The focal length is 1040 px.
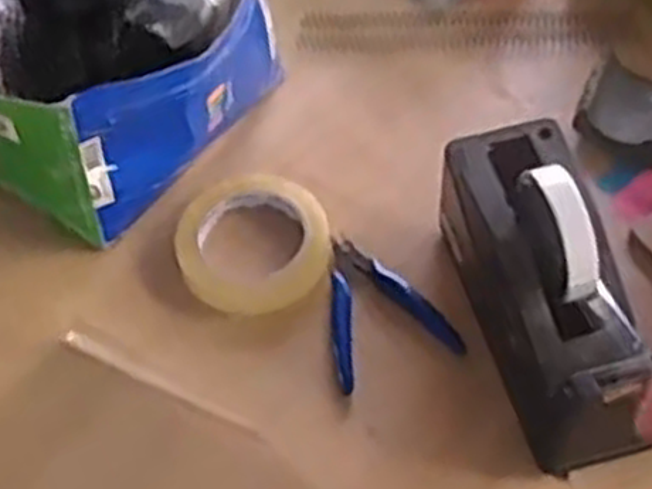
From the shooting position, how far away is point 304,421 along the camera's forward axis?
67.4 cm

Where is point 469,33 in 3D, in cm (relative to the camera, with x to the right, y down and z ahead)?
(12.0, -17.7, 87.9)

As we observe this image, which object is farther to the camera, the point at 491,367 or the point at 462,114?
the point at 462,114

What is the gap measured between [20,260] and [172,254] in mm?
116

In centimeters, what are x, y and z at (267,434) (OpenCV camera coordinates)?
(-3.8, 12.2, 67.0)

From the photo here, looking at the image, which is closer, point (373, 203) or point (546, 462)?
point (546, 462)

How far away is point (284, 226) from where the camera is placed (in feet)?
2.50

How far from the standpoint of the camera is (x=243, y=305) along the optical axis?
727 mm

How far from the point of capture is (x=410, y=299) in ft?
2.38

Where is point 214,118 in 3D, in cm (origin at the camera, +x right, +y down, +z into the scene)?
(-8.1, -9.2, 75.7)

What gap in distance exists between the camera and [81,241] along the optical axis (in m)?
0.77

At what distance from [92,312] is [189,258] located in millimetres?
78

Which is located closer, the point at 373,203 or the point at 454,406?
the point at 454,406

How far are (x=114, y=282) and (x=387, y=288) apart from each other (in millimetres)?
197

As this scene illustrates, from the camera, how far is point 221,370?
69.8cm

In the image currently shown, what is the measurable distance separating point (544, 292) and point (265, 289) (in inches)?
7.89

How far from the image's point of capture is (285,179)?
0.78 meters

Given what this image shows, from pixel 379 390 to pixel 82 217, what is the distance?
0.795ft

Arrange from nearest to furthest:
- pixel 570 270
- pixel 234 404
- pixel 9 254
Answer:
pixel 570 270, pixel 234 404, pixel 9 254

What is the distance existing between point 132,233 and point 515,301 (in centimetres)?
29.8

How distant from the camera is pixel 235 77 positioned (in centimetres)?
78.3

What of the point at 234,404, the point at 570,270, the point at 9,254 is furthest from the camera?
the point at 9,254

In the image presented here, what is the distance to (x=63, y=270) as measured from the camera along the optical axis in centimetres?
76.3
